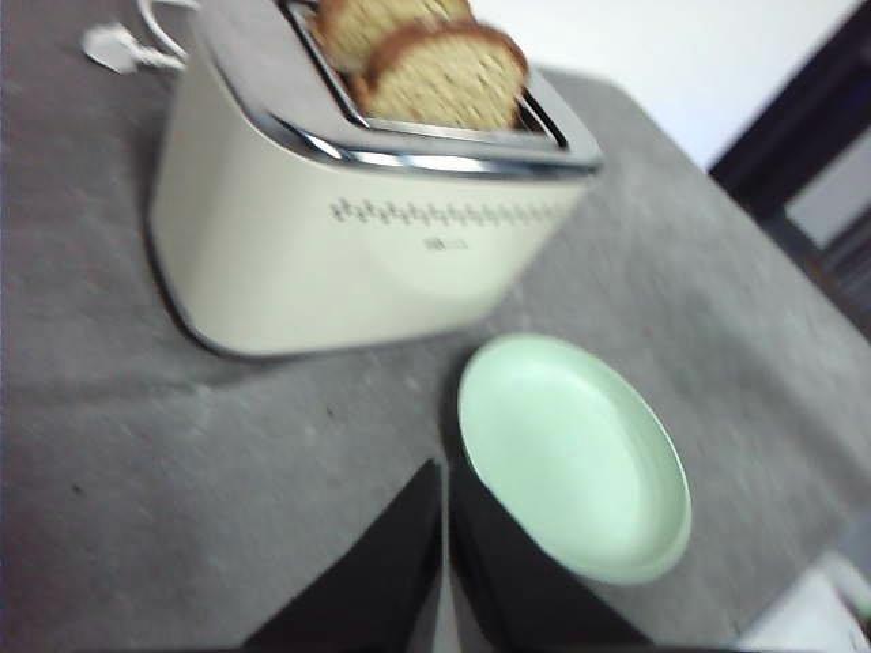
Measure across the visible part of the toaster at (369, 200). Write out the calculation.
Real size ≈ 25.2 cm
Opposite edges: (162, 153), (544, 241)
Apparent size = sqrt((544 - 162)^2 + (241 - 153)^2) = 392 px
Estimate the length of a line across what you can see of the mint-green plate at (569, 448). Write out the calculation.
Real size ≈ 20.9 cm
Opposite edges: (482, 348), (672, 565)
Apparent size = sqrt((672 - 482)^2 + (565 - 348)^2) = 288 px
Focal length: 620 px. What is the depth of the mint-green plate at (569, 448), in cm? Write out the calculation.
Distance from the camera = focal length * real size / apparent size = 620 * 20.9 / 288 = 45.0 cm
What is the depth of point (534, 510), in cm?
43.2
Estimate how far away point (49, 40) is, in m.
0.52
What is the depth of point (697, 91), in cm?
134.6
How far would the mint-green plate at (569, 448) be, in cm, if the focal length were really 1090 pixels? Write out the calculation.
Distance from the camera = focal length * real size / apparent size = 1090 * 20.9 / 288 = 79.1 cm
